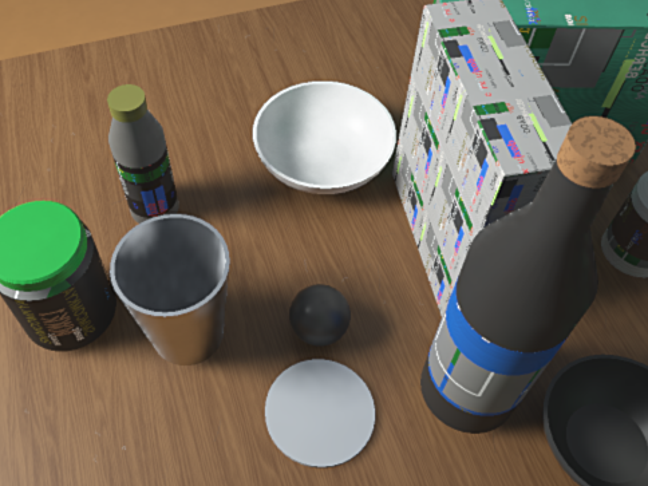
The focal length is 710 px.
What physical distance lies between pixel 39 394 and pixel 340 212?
0.313 metres

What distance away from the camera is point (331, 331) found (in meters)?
0.569

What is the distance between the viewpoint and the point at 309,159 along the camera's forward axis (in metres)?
0.709

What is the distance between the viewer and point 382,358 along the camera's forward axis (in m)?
0.600

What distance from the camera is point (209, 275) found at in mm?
573

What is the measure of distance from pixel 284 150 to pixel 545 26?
26.8cm

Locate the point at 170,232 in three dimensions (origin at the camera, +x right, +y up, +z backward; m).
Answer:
(-0.119, 0.008, -0.542)

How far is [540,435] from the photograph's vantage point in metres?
0.571

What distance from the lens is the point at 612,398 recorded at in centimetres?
58.2

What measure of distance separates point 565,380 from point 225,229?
12.53 inches

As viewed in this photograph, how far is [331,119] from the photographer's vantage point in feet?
2.400

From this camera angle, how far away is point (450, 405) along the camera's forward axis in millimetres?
542

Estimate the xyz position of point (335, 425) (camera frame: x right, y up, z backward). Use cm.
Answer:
(0.8, -14.2, -56.2)

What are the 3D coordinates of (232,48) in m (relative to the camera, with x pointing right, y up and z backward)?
(-0.106, 0.224, -0.801)

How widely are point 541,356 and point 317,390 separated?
193 millimetres

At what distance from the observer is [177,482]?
0.536 m
